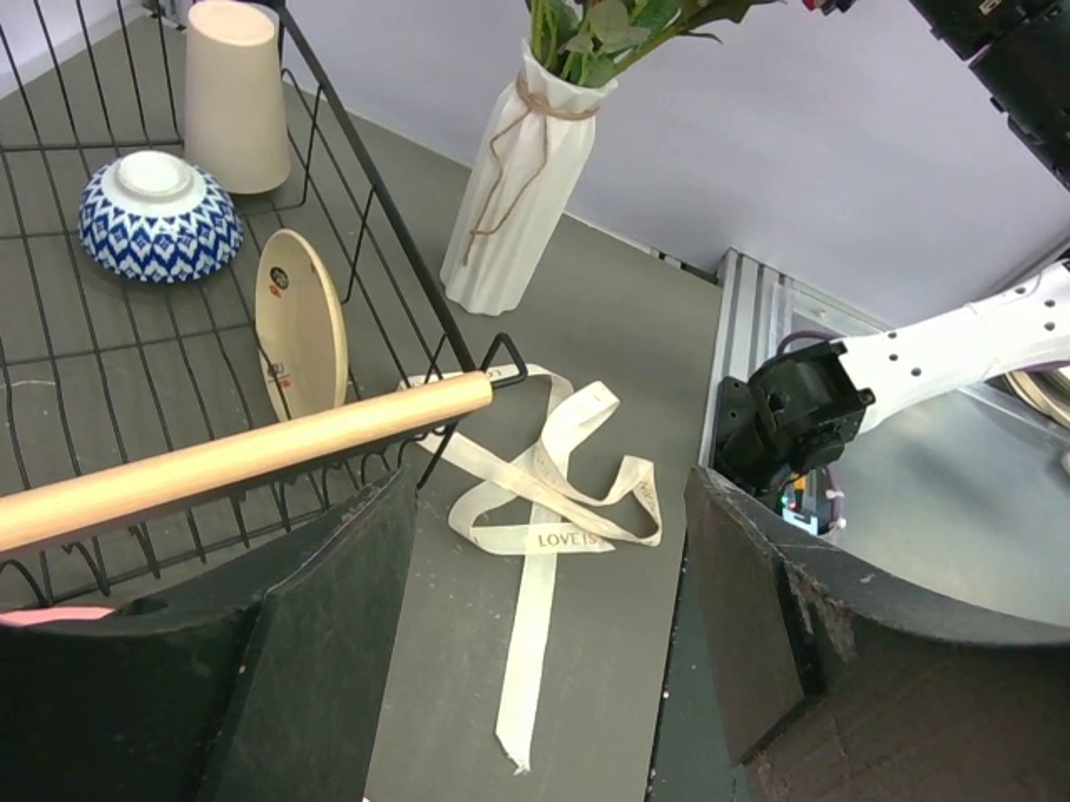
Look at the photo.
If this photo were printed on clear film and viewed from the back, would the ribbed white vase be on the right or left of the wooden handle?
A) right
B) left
B)
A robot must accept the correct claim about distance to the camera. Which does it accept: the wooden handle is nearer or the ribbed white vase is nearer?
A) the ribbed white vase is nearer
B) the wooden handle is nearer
B)
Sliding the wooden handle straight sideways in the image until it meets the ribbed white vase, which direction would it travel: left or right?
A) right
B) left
A)
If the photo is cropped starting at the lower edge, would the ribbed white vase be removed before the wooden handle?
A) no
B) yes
A)
